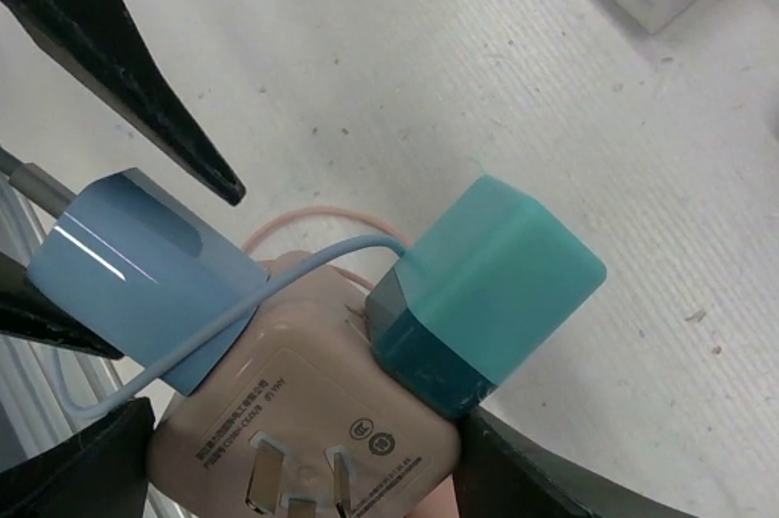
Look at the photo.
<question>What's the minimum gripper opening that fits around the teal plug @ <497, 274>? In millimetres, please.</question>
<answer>44 millimetres</answer>
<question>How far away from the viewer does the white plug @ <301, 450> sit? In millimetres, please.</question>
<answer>131 millimetres</answer>
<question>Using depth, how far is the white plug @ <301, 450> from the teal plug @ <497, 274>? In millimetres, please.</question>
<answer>55 millimetres</answer>
